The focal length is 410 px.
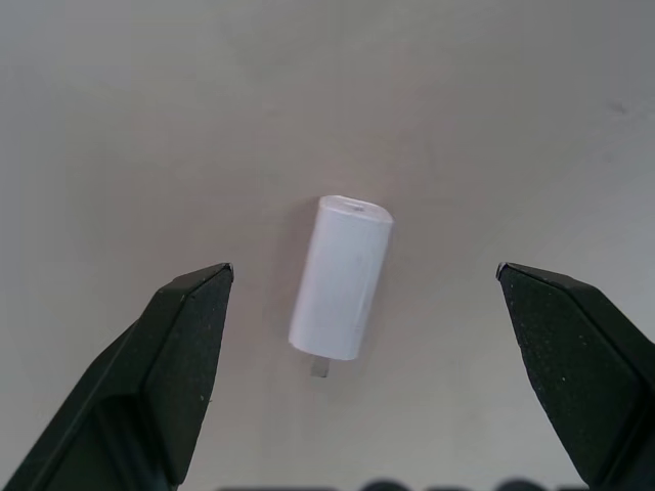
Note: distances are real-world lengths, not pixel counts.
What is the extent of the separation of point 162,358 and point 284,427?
3.91 inches

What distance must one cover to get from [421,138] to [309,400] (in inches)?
3.98

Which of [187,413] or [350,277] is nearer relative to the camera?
[187,413]

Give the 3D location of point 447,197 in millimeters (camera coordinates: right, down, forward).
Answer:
(42, -17, 139)

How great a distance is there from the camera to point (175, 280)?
84 millimetres

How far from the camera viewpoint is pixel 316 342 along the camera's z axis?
0.134 metres

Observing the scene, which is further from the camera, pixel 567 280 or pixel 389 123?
pixel 389 123

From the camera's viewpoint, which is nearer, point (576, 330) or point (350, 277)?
point (576, 330)

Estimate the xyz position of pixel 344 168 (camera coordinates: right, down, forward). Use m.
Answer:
(0.006, -0.027, 0.138)

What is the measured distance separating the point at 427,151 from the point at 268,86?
57mm

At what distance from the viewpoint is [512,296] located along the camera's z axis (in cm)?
9.7

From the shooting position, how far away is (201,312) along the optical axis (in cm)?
8.0

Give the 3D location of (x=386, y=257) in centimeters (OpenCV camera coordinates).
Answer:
(2.1, 0.3, 14.2)

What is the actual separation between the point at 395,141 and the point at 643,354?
9.5cm

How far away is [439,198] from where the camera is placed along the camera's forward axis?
0.139 meters

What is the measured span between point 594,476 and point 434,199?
0.091m

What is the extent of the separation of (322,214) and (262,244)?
27mm

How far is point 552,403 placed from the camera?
7.9 cm

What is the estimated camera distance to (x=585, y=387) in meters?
0.070

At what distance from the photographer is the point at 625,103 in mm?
132

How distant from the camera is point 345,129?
0.135 m
